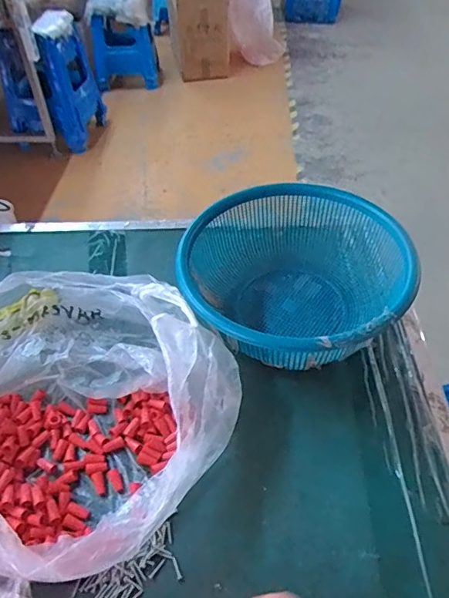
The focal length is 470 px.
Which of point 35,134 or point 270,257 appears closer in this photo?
point 270,257

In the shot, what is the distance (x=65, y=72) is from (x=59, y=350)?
215.9 cm

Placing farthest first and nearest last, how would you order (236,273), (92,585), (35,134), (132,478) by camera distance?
(35,134) → (236,273) → (132,478) → (92,585)

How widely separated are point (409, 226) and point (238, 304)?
163.4 cm

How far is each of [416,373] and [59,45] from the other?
2269mm

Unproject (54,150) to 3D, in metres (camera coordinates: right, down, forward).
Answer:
(-0.873, -0.762, 2.405)

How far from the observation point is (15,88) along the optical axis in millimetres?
2361

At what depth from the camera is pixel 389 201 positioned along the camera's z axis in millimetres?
2162

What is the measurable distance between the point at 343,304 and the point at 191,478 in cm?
32.4

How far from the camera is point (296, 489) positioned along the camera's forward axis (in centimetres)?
48.5

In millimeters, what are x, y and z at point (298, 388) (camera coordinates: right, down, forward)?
(89, 108, 564)

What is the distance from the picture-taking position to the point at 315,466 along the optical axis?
502 mm

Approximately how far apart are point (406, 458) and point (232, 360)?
0.708 feet

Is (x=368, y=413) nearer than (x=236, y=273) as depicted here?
Yes

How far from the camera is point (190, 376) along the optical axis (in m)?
0.489

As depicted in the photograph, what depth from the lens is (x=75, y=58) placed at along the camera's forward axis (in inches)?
91.25

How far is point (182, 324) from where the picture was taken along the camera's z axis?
0.527 meters

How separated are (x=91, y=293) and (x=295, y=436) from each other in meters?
0.310

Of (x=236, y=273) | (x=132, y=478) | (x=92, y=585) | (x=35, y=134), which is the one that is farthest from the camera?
(x=35, y=134)

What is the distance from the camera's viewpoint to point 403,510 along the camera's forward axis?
1.544 ft

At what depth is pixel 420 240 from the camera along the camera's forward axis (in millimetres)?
2023

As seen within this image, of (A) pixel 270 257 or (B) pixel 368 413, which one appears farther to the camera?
(A) pixel 270 257

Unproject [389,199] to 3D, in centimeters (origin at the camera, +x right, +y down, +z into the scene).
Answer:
(76.5, -46.4, 217.6)
